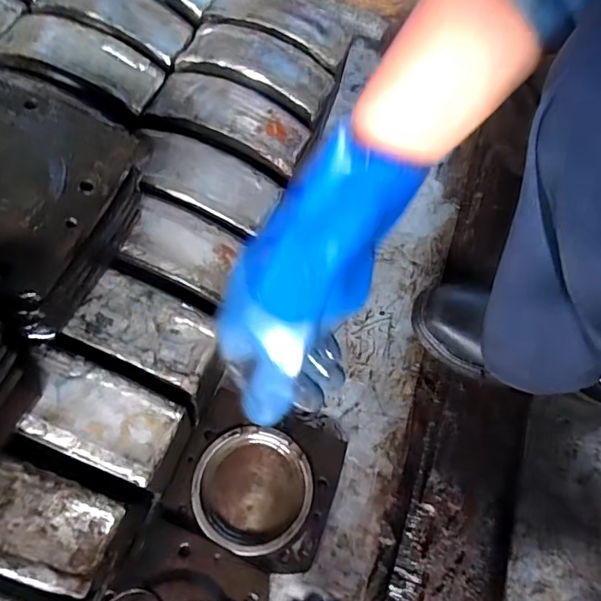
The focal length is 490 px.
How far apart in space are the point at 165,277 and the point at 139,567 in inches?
10.49

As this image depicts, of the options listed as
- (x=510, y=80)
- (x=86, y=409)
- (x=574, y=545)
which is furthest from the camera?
(x=574, y=545)

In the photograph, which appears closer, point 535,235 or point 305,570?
point 535,235

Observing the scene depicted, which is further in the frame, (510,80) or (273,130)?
(273,130)

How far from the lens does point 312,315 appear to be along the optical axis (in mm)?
297

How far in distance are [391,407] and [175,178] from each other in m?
0.330

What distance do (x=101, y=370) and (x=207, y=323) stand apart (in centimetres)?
8.5

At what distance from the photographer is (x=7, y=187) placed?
30.8 cm

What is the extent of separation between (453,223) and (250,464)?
40.6cm

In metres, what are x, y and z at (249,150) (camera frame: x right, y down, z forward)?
(-0.048, -0.142, 0.463)

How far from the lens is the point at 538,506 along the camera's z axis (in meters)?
0.510

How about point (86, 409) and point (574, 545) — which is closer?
point (86, 409)

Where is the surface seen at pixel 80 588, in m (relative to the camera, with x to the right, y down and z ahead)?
(-0.142, 0.186, 0.318)

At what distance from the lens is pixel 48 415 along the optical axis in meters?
0.339

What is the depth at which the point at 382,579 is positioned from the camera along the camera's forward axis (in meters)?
0.479

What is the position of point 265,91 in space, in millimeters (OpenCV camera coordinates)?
(-35, -208, 488)

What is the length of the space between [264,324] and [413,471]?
30.9 cm

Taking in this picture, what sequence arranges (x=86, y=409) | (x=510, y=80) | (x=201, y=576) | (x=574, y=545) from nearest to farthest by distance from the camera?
(x=510, y=80)
(x=86, y=409)
(x=201, y=576)
(x=574, y=545)

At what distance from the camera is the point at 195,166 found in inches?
17.05

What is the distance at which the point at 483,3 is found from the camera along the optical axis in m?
0.261

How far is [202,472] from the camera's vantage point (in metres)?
0.498

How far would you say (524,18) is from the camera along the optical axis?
25.9cm

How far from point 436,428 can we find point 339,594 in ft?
0.616
